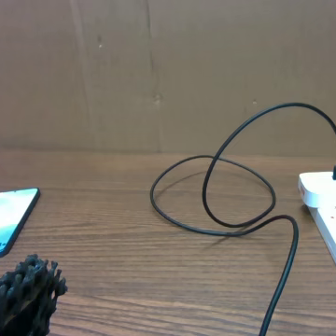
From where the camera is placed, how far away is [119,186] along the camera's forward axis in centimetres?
53.5

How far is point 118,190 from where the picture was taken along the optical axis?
52.2 centimetres

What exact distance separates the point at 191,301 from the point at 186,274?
0.117 feet

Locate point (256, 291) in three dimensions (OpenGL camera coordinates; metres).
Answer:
(0.091, -0.128, -0.303)

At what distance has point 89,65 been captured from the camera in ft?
2.015

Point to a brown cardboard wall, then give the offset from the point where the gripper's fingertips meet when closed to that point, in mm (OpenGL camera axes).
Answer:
(286, 64), offset (201, 220, -425)

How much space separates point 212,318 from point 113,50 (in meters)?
0.497

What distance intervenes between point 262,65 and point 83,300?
1.511 ft

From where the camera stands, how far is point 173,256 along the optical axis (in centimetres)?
36.4

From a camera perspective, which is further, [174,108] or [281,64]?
[174,108]

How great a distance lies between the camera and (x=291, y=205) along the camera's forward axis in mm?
435

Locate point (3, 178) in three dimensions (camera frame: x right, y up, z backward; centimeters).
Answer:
(-30.0, -2.0, -60.1)

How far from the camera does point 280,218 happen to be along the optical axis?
40.6cm

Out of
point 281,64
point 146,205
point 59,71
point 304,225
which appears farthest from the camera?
point 59,71

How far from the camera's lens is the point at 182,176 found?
21.70 inches

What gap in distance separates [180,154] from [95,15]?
305mm

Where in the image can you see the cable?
(285, 271)

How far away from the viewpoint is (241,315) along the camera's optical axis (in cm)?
28.0

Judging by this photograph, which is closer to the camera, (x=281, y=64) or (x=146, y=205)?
(x=146, y=205)
